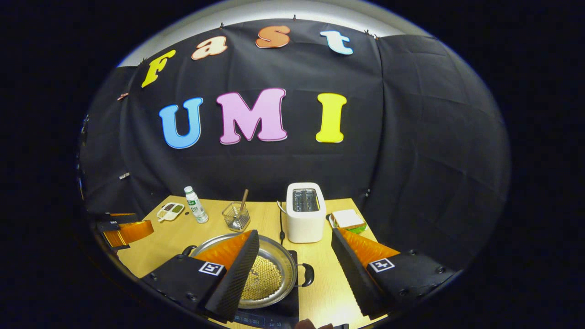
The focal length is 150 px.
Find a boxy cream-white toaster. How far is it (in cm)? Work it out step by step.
Position in the image: (305, 201)
Endpoints: (286, 212), (326, 212)
Size in the image = 326 - 286 = 40 px
Real size ~ 12.0 cm
Distance from the camera = focal length * real size / size in the image = 150 * 12.0 / 40 = 45.0 cm
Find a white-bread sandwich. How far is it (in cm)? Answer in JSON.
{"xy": [346, 218], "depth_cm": 51.6}
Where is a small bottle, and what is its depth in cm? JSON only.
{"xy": [199, 214], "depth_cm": 54.3}
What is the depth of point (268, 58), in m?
0.612
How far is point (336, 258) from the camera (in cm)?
38.0
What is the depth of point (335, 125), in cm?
78.9
